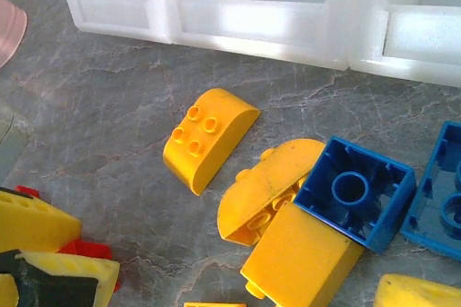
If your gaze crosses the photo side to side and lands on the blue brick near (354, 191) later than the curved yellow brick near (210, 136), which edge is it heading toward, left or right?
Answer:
right
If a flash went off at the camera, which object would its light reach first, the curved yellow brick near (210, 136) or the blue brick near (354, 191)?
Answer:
the blue brick
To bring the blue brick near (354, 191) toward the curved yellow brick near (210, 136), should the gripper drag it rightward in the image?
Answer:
no
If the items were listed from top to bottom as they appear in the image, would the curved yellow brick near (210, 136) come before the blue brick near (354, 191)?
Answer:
yes
